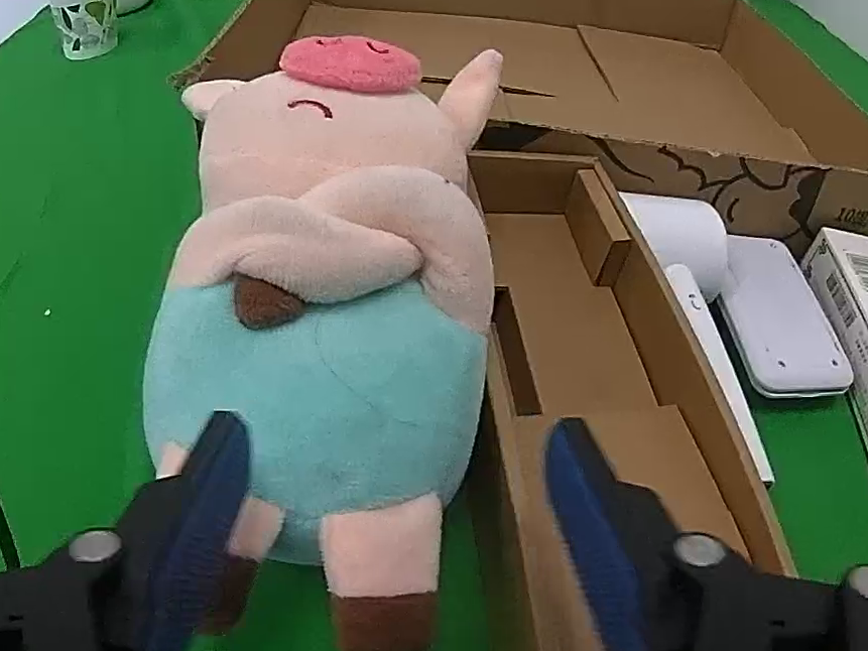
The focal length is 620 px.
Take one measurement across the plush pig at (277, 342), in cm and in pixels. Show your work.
True size ≈ 8.3 cm
Edges: (152, 329), (486, 365)
Apparent size = sqrt((486 - 152)^2 + (365 - 329)^2) = 336 px
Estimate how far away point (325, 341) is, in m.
0.135
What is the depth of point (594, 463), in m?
0.098
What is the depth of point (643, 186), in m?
0.269
